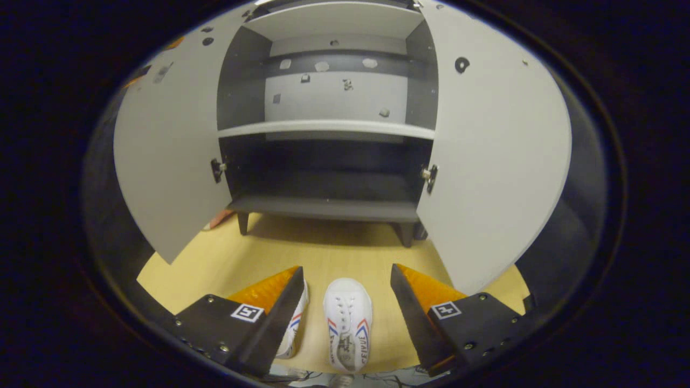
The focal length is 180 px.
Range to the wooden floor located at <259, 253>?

Approximately 37.2cm.

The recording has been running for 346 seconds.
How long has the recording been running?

The recording has been running for 346 seconds.

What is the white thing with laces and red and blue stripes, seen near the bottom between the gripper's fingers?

A shoe

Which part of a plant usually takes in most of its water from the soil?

The roots usually take in most of a plant's water.

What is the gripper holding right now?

The gripper isn't holding anything.

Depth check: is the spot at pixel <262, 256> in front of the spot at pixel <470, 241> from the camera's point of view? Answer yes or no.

no

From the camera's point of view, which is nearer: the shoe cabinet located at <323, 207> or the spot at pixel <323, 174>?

The shoe cabinet located at <323, 207> is nearer.

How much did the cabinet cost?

I can't tell the cabinet's price from the photo.

